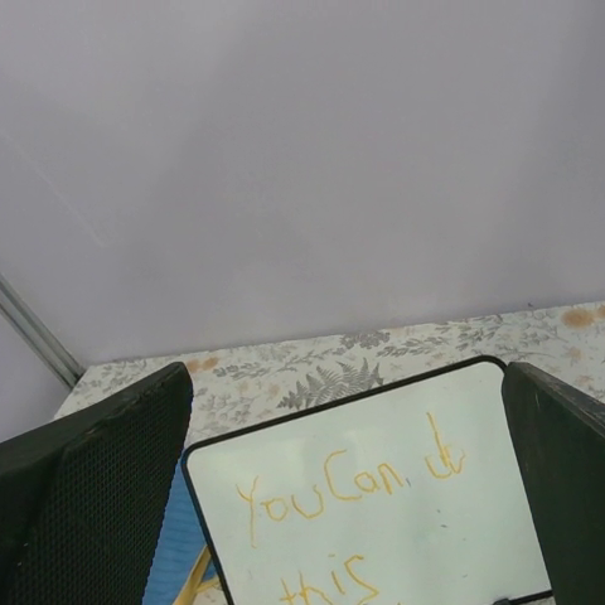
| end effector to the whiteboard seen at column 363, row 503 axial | 0.089 meters |
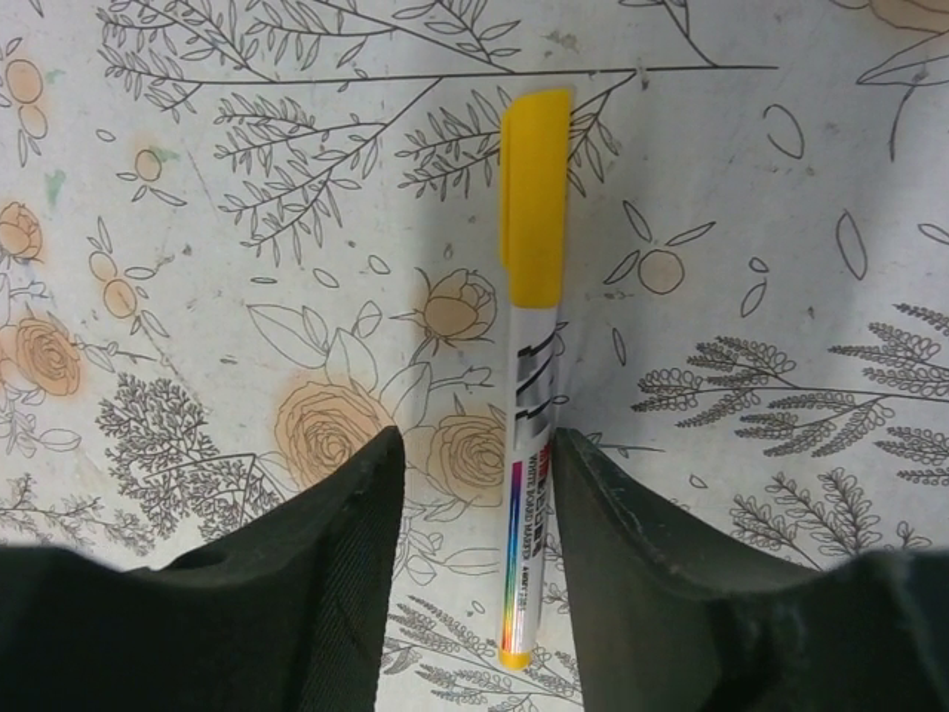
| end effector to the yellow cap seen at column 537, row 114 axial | 0.033 meters |
